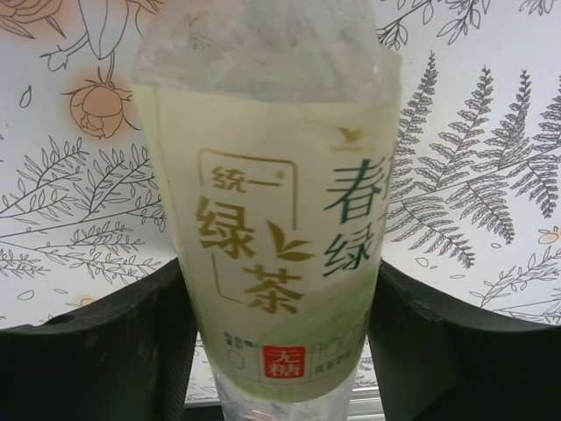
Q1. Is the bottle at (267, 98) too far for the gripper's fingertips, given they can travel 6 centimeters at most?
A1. Yep

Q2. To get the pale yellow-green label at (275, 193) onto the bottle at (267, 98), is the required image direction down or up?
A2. Up

